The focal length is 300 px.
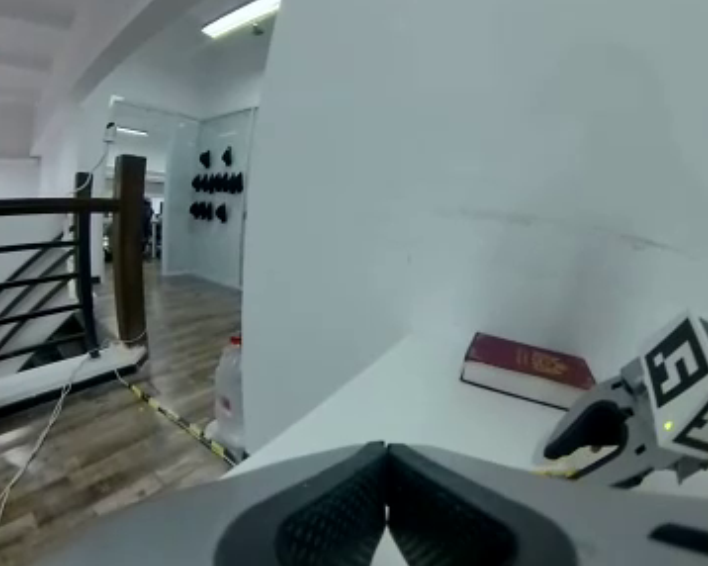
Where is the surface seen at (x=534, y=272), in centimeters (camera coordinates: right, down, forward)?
(35.0, -2.4, 51.8)

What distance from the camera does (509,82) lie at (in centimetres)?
49.3

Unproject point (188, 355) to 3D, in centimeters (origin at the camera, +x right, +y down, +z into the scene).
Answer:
(-124.1, 52.7, 208.0)

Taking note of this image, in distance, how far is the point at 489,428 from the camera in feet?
1.14

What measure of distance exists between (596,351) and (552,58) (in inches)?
23.48

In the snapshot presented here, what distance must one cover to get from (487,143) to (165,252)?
5.06m

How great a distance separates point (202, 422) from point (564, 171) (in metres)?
1.77

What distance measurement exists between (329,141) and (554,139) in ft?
1.68

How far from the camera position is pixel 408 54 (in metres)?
0.59

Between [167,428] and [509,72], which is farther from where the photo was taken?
[167,428]

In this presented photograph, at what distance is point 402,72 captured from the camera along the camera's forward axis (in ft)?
1.97

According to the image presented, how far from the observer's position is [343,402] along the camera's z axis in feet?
1.29

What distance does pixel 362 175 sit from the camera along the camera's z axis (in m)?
0.68

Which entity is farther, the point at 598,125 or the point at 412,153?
the point at 412,153

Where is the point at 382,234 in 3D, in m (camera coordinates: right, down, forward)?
(0.064, -0.111, 0.675)

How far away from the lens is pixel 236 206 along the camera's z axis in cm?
384.5

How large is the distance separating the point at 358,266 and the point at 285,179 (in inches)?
12.91

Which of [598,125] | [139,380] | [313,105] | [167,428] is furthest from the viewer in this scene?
[139,380]

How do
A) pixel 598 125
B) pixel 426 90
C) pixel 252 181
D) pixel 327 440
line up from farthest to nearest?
pixel 252 181 → pixel 426 90 → pixel 598 125 → pixel 327 440

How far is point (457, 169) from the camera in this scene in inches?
22.51

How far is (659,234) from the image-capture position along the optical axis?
387 millimetres

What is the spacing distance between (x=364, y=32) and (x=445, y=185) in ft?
1.52

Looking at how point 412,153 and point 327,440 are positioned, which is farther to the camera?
point 412,153
